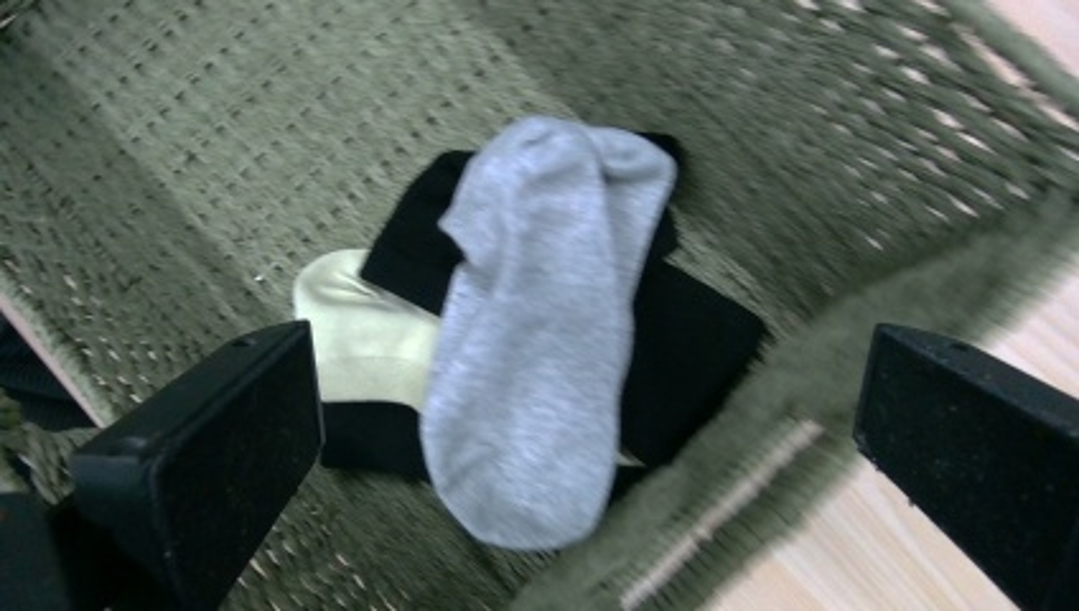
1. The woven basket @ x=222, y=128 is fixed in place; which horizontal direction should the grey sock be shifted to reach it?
Left.
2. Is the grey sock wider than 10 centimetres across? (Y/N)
N.
